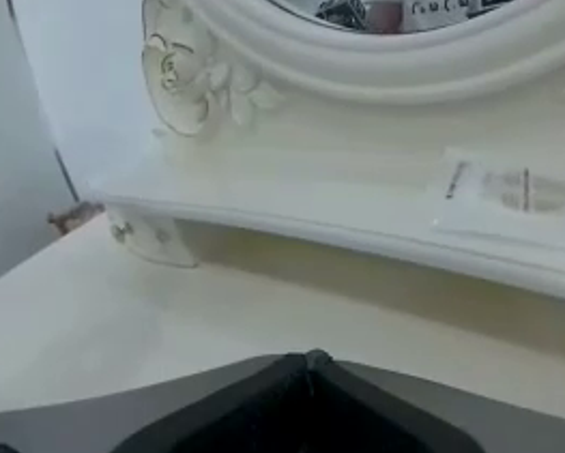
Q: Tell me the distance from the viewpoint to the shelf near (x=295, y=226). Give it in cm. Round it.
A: The camera is 20 cm from the shelf near (x=295, y=226).
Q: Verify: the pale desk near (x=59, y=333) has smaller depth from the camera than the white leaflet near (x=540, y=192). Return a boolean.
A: false
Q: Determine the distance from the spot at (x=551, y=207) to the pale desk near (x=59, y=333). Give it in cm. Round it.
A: Around 42 cm.
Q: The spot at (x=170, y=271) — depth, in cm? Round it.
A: Close to 34 cm.
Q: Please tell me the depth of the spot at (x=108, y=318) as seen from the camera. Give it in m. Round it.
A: Its depth is about 0.30 m.
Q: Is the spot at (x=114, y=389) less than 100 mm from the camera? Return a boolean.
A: false
